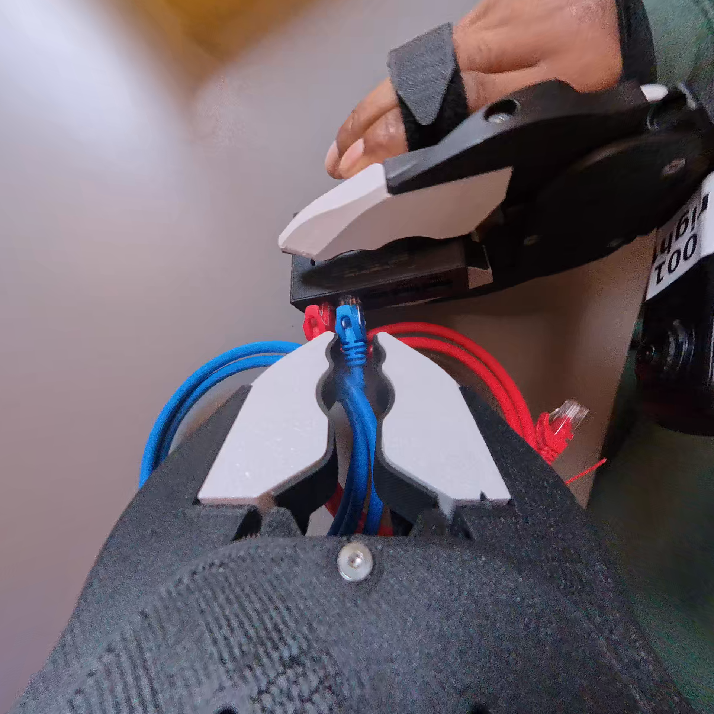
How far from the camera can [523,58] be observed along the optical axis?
0.342 feet

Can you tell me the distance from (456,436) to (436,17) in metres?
0.267

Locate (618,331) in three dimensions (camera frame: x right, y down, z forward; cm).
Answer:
(21.5, -2.1, 24.6)

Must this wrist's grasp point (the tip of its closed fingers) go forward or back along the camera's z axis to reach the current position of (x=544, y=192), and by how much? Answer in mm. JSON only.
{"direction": "back", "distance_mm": 43}

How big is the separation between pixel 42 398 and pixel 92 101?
15.3 cm

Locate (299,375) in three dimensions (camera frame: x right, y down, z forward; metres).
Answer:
(-0.019, 0.006, 0.099)

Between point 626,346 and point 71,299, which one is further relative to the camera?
point 626,346

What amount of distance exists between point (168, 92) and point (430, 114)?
0.152 m

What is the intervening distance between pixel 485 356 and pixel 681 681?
236mm

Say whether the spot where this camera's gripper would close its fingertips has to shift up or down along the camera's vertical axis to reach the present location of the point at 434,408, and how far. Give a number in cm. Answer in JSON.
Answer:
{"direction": "down", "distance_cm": 2.4}

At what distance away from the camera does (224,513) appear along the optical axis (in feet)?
0.199

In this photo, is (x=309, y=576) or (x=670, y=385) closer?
(x=309, y=576)

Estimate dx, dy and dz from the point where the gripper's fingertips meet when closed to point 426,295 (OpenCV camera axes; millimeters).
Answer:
(34, -21, -1)

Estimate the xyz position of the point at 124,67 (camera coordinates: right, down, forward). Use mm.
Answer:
(-119, -149, 154)

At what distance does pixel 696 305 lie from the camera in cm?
8.9

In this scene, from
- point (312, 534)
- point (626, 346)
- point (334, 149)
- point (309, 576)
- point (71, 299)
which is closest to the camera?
point (309, 576)

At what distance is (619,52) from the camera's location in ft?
0.323

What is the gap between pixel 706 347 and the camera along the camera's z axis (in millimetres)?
82

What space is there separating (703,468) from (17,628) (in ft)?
1.340

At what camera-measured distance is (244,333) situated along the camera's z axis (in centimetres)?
17.6

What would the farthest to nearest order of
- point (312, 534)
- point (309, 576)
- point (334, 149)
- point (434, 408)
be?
point (312, 534)
point (334, 149)
point (434, 408)
point (309, 576)

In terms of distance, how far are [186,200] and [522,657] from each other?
0.212m

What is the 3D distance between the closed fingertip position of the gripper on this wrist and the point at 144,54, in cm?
18.5

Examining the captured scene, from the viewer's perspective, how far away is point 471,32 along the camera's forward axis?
109 millimetres

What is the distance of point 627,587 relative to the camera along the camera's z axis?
0.215 meters

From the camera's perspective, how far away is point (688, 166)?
0.316ft
